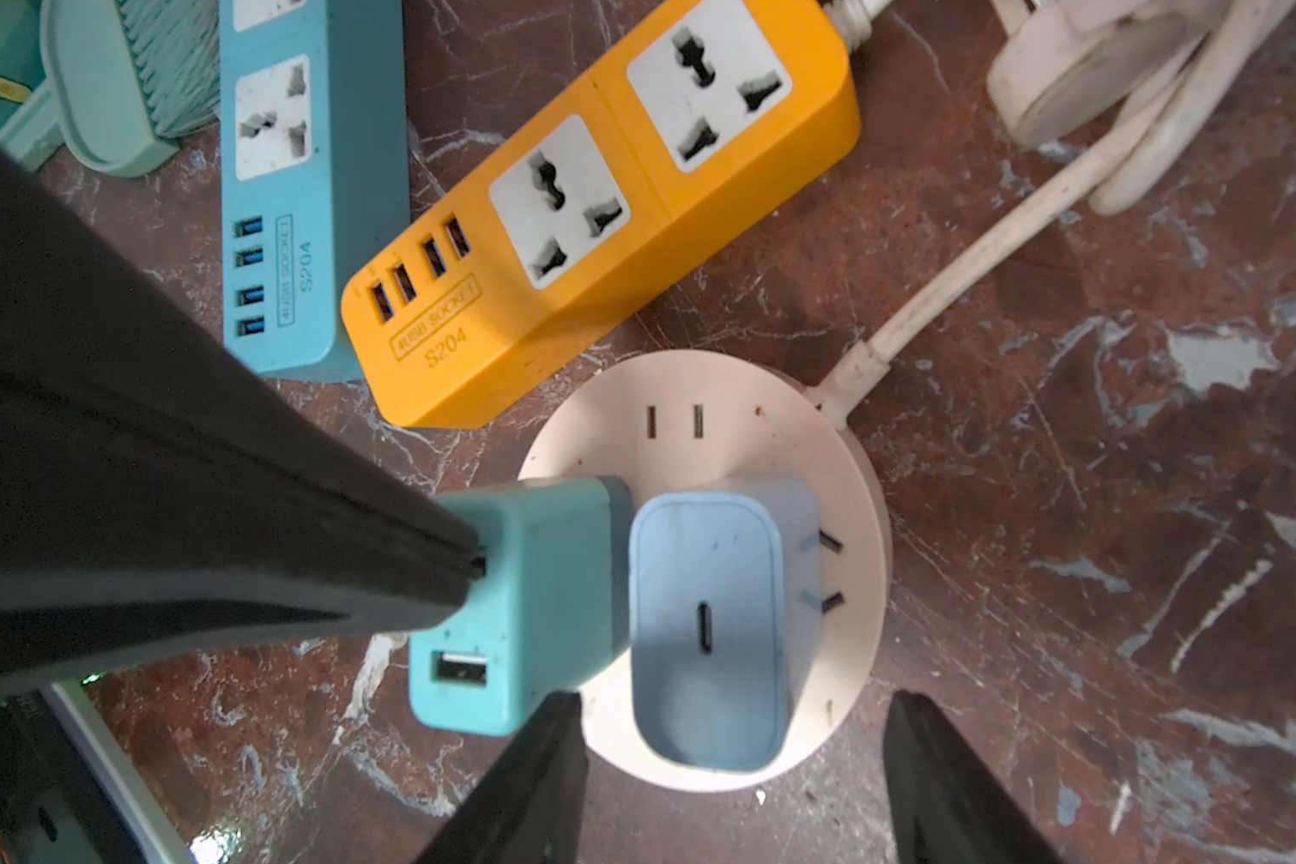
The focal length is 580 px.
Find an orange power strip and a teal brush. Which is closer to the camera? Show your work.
Orange power strip: pixel (605, 178), depth ≈ 15.3 cm
Teal brush: pixel (132, 29), depth ≈ 24.8 cm
Depths: 15.3 < 24.8
Closer to the camera: orange power strip
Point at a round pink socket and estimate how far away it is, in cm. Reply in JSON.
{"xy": [731, 419], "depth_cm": 14.1}
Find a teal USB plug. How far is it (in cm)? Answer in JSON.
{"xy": [534, 607], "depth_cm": 10.7}
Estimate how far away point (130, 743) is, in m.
0.239
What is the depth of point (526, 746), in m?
0.080
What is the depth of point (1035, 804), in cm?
14.4
